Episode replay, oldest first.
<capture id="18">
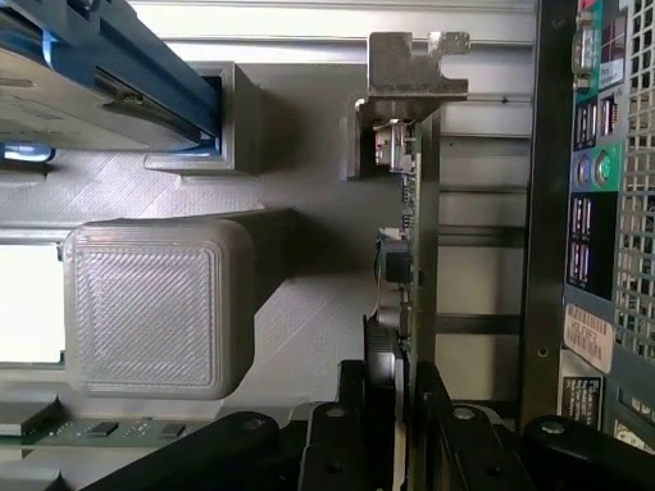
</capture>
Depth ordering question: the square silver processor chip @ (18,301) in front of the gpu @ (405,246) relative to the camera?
No.
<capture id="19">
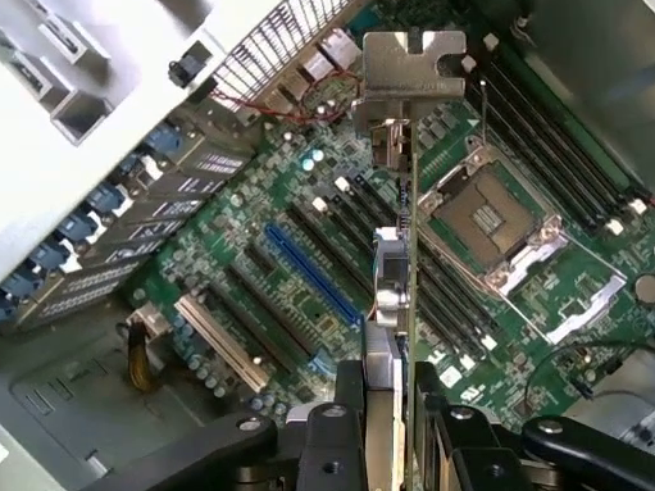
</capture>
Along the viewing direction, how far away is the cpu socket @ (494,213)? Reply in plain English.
The depth is 34.6 centimeters.
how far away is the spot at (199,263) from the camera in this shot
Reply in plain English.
Roughly 36.9 centimeters from the viewpoint.
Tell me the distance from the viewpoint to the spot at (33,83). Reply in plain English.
It's 35.7 centimeters away.
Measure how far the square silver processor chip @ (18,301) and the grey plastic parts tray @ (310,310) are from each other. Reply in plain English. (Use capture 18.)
About 12.2 centimeters, straight-line.
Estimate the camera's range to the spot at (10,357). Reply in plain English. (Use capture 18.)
21.7 centimeters from the camera.
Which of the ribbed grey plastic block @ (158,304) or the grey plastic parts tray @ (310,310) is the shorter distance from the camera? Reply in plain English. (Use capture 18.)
The ribbed grey plastic block, I think.
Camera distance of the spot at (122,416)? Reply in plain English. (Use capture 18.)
23.2 centimeters.
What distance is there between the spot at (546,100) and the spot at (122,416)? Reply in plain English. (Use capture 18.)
About 22.8 centimeters apart.
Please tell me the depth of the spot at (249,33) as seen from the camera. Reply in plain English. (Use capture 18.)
It's roughly 22.2 centimeters from the lens.
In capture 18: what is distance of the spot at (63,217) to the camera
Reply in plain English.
22.5 centimeters or so.
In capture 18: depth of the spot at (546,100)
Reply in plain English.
19.6 centimeters.
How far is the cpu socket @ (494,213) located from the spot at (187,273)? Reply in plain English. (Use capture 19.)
Close to 22.2 centimeters.
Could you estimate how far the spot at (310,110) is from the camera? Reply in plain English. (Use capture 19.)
Looks like 35.0 centimeters.
